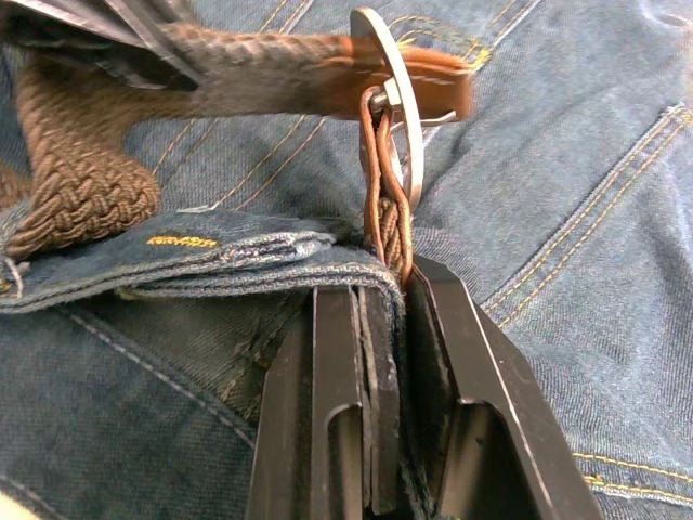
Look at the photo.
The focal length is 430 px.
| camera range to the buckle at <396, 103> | 9.0 cm. |
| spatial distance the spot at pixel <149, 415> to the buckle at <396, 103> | 9.0 cm. |
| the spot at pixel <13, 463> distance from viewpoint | 9.4 cm. |
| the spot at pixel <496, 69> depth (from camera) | 18.6 cm. |
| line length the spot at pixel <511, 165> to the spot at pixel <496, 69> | 5.0 cm. |
